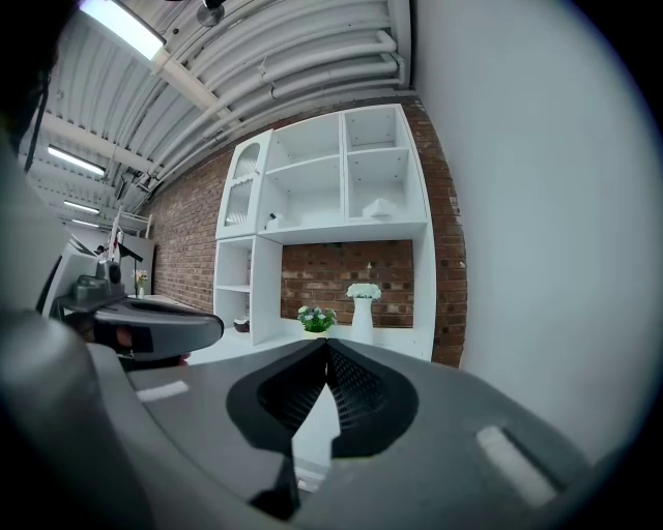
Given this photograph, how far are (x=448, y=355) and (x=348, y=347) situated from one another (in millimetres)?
942

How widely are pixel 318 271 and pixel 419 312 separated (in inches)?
21.58

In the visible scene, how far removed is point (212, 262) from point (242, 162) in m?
0.853

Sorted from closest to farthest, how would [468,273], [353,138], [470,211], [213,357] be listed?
[213,357] < [470,211] < [468,273] < [353,138]

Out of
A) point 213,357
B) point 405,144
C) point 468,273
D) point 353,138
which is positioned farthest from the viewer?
point 353,138

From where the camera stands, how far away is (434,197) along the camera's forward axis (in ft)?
2.436

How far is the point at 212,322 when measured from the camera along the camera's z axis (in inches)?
4.37

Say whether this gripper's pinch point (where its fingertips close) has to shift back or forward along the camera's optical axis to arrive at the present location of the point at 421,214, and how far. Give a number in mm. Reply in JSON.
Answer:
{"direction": "forward", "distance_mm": 389}

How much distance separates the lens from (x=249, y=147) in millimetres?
742

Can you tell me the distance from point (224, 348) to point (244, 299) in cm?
37.5

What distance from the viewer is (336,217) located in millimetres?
805

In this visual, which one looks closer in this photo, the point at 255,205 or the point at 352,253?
the point at 255,205

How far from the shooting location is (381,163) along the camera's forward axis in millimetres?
598

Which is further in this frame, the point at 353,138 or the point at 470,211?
the point at 353,138

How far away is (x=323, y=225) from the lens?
56.7 centimetres

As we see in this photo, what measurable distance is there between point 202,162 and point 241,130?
73.8cm

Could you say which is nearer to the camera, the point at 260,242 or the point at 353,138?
the point at 260,242

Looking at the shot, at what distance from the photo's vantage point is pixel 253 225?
2.115 feet

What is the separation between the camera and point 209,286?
1.126 m

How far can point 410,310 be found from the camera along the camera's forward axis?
2.398ft

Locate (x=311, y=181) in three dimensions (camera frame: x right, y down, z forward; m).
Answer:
(-0.098, -0.428, 0.763)

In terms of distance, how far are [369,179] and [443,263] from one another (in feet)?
1.897

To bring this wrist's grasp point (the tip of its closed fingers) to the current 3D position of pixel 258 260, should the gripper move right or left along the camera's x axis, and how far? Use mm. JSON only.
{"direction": "left", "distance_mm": 312}

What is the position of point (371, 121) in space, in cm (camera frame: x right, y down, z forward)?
(21.5, -73.4, 63.2)

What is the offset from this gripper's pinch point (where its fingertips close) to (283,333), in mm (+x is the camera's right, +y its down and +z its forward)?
(-240, 323, 664)

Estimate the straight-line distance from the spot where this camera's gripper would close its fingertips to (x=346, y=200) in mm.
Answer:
533

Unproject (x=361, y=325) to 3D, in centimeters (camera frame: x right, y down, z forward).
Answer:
(12.6, 25.4, 60.2)
